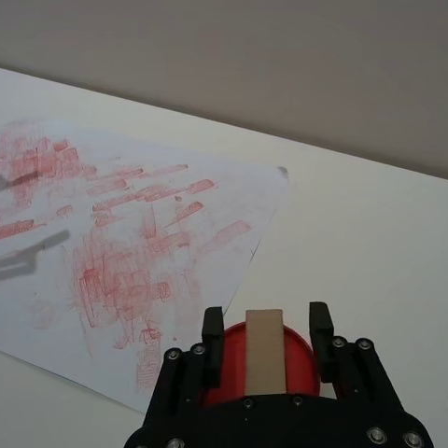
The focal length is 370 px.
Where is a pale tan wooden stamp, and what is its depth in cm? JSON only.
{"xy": [264, 351], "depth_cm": 15.7}
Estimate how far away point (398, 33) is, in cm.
24.5
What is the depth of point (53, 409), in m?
0.198
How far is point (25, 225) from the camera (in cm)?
28.1
